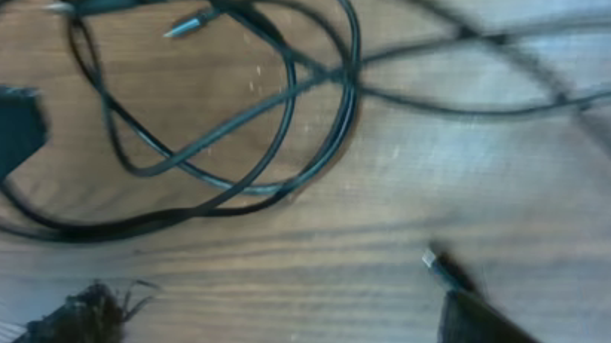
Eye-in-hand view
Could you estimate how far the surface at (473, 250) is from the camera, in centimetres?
25.3 cm
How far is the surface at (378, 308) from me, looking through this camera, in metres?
0.275 m
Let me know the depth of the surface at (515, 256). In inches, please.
9.7 in
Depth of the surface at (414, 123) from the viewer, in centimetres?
26.0 cm
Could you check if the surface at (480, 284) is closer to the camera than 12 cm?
No
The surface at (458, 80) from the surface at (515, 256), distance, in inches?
3.6 in
